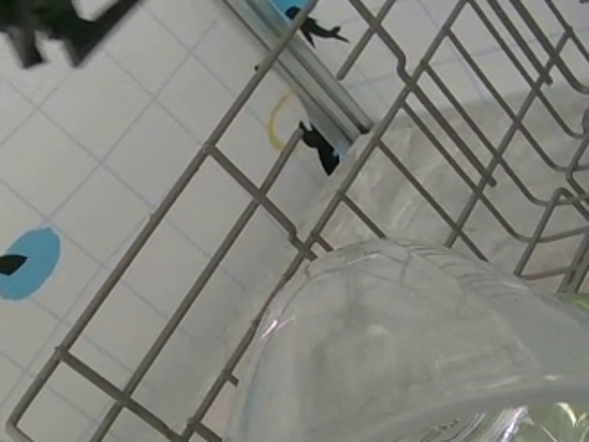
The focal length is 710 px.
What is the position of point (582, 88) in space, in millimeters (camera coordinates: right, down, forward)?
(222, -102, 588)

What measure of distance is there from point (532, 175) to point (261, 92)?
36.0 centimetres

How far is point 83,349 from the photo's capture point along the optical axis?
0.715 m

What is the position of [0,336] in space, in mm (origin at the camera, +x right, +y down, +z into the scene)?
(-294, 116, 669)

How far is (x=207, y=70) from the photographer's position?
2.601 feet

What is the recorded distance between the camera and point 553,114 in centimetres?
59.3

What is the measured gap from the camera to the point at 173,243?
771mm

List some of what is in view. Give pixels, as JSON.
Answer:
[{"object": "clear cup", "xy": [460, 441]}]

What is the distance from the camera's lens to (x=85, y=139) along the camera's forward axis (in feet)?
2.353

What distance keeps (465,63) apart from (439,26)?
0.047 metres

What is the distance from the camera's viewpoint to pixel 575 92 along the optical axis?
0.613 metres

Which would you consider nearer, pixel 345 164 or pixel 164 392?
pixel 164 392

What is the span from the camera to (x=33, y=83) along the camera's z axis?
2.257 ft

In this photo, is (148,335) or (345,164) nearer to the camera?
(148,335)

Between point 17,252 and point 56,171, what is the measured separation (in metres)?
0.092

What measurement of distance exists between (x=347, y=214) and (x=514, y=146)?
0.178 metres

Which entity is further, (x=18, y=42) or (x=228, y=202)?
(x=228, y=202)

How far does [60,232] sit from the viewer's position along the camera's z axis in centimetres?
70.2
